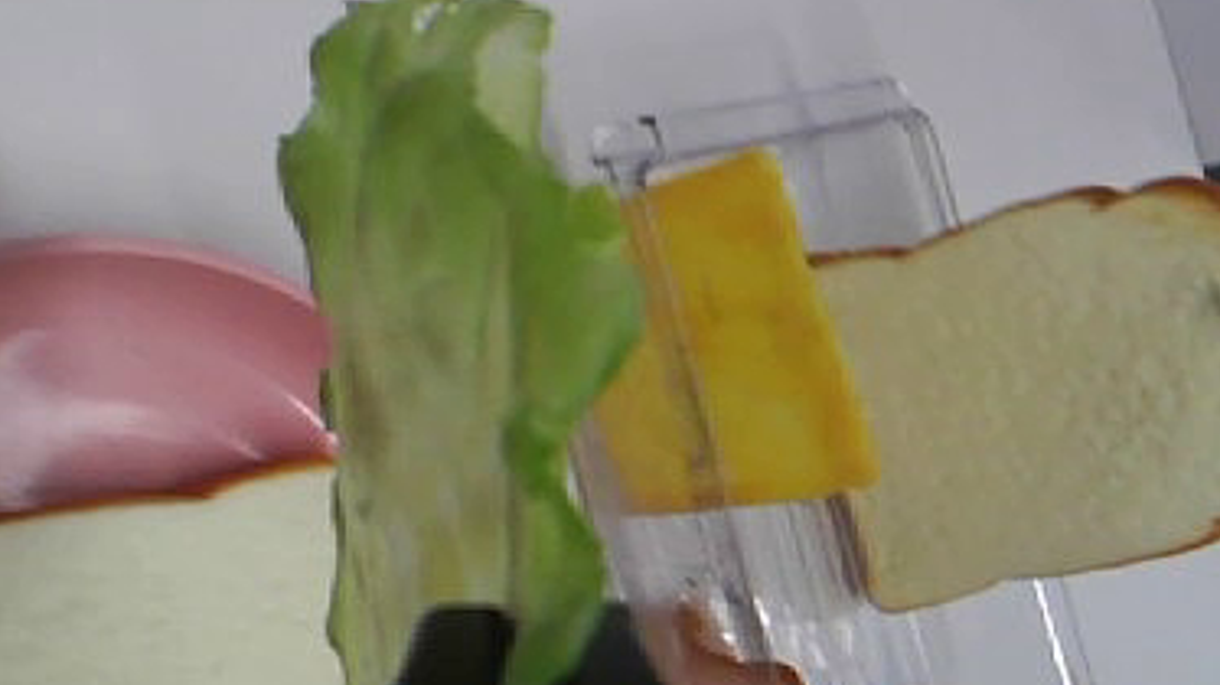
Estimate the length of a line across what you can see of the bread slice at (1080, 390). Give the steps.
Actual span ≈ 10.0 cm
Edge pixels: (1040, 203), (1117, 563)
Apparent span = √((1117 − 1040)² + (563 − 203)²) = 368 px
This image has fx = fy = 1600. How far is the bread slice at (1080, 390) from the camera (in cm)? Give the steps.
Distance from the camera = focal length × actual span / apparent span = 1600 × 10.0 / 368 = 43.5 cm
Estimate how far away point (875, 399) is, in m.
0.47
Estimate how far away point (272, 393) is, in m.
0.34
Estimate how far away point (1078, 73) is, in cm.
65.3
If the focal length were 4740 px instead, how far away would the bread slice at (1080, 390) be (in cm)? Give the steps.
Distance from the camera = focal length × actual span / apparent span = 4740 × 10.0 / 368 = 128.8 cm
